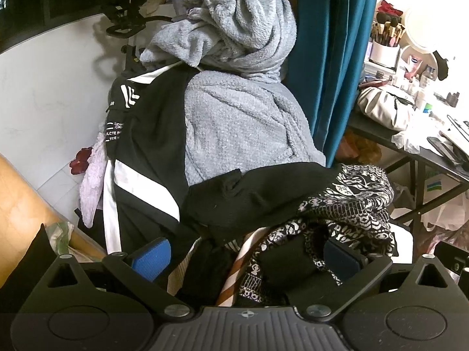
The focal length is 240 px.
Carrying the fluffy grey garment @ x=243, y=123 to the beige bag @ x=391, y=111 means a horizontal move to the right in the frame.
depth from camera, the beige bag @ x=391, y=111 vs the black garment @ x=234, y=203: farther
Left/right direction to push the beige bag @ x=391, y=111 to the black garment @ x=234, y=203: left.
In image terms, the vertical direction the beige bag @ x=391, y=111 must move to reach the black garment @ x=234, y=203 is down.
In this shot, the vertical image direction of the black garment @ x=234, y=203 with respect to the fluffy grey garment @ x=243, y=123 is down.
